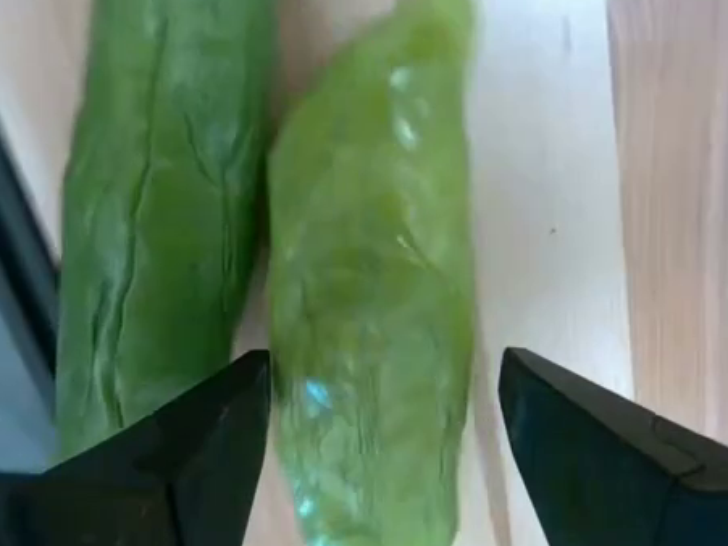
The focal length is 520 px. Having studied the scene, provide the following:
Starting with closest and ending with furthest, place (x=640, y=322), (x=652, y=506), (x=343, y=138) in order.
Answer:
(x=652, y=506), (x=343, y=138), (x=640, y=322)

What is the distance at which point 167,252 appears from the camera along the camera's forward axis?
0.101 meters

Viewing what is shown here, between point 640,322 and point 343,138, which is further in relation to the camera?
point 640,322

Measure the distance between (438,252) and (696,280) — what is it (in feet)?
0.249

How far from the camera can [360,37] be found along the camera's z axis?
11.2 centimetres

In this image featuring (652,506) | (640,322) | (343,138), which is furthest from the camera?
(640,322)

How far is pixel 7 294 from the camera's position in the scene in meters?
0.128

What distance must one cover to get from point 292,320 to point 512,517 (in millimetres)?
103

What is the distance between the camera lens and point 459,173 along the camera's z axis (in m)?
0.105

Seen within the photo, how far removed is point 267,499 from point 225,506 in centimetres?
8.7

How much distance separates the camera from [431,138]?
10.0cm

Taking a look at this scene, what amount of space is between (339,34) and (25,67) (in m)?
0.072

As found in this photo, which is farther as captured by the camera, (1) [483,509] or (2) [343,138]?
(1) [483,509]

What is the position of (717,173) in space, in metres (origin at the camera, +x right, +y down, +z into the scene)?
(0.082, -0.023, 0.125)

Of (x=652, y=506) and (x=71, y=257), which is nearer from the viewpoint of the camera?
(x=652, y=506)

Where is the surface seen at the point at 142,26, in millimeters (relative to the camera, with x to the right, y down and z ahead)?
(-41, -45, 95)

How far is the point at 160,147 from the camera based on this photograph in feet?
0.323

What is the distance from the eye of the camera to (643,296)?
0.442 ft

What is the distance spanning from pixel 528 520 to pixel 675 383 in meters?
0.058

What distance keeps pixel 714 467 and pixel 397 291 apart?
0.180 ft

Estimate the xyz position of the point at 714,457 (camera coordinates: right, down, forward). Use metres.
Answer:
(0.042, 0.022, 0.064)

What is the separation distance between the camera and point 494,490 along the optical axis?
153 mm

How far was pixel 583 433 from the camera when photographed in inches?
2.99
